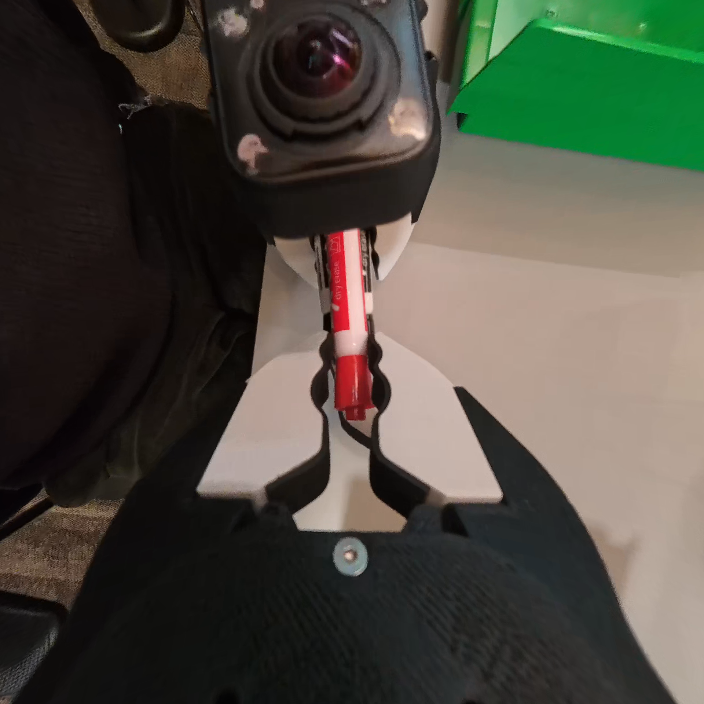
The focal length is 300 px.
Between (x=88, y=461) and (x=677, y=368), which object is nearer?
(x=677, y=368)

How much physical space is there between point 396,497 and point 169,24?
129.9 cm

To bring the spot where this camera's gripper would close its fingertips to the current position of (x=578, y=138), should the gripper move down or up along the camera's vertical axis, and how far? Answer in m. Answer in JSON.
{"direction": "up", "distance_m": 0.153}

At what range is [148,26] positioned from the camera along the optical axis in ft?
2.646

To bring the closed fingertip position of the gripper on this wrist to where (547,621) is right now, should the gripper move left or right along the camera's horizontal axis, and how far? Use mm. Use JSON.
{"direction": "right", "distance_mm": 29}

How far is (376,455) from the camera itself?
0.073 meters

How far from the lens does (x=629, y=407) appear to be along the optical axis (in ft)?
0.890

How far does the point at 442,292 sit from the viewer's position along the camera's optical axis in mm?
253

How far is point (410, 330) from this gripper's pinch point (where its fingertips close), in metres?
0.122

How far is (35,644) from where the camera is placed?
222mm

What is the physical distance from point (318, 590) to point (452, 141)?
0.295 meters

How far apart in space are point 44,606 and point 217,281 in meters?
0.301

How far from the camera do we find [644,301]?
0.260 metres

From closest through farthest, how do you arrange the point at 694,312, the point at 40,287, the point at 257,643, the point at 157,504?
1. the point at 257,643
2. the point at 157,504
3. the point at 40,287
4. the point at 694,312

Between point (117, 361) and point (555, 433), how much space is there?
0.391 meters

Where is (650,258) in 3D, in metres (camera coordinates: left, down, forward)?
(-0.258, -0.081, 0.255)

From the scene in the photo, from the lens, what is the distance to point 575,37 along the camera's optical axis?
0.140 metres

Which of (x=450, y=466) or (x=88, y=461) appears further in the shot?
(x=88, y=461)

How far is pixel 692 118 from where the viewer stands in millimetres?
184

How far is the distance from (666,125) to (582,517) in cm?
32.1

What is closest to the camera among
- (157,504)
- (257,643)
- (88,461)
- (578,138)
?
(257,643)

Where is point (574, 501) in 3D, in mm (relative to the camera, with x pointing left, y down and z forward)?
(-212, 142, 281)

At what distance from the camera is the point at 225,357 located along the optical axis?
0.323m

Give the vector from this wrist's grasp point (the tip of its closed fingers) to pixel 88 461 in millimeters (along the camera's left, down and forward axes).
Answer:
(268, 119, 155)

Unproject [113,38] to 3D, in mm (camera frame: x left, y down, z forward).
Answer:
(663, -872, 821)

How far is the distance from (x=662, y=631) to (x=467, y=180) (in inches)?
19.04

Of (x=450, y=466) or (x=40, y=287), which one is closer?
(x=450, y=466)
